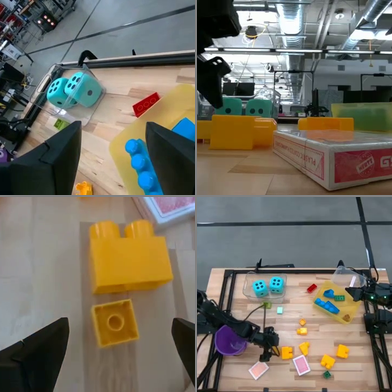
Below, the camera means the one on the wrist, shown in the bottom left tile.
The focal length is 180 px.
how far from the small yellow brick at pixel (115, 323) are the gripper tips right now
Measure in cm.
I estimate 3 cm.
